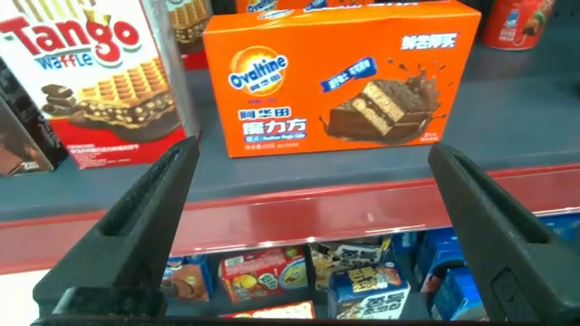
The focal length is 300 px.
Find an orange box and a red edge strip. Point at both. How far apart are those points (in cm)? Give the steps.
Orange box: at (337, 77), depth: about 20.3 cm
Red edge strip: at (337, 212), depth: about 21.6 cm
Offset across the image: about 9.3 cm
Depth offset = 21.6 - 20.3 = 1.3 cm
Distance = sqrt(offset across the image^2 + depth offset^2) = sqrt(9.3^2 + 1.3^2) = 9.4 cm
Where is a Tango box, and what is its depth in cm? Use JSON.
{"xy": [91, 54], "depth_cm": 19.0}
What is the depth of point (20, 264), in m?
0.21
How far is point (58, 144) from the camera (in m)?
0.25
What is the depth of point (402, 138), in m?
0.24
